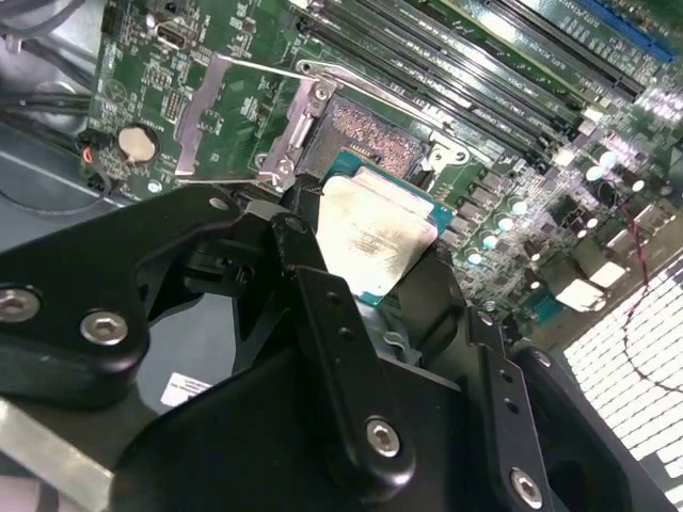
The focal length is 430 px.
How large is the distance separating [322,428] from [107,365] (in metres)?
0.032

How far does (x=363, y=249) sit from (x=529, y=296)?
7.18 inches

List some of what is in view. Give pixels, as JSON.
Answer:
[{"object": "cpu cover", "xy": [199, 120]}]

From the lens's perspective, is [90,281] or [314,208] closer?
[90,281]

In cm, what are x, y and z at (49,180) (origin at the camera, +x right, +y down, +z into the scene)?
(-16.6, -4.2, 24.1)

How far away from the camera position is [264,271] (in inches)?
4.10

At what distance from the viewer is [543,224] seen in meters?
0.253

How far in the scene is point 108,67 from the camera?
0.216 meters

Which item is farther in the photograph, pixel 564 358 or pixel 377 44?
pixel 564 358

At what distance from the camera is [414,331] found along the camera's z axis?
0.447 ft

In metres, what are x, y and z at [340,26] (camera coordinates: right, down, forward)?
(0.001, -0.107, 0.197)

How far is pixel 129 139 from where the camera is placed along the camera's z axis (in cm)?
23.1

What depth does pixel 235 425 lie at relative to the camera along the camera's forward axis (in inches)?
2.41

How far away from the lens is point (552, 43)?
193 millimetres

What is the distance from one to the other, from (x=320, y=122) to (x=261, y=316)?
0.476ft

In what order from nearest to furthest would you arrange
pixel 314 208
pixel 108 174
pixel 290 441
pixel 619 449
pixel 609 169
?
pixel 290 441
pixel 619 449
pixel 314 208
pixel 609 169
pixel 108 174

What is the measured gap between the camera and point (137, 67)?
0.706 feet

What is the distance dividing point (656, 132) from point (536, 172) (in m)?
0.061
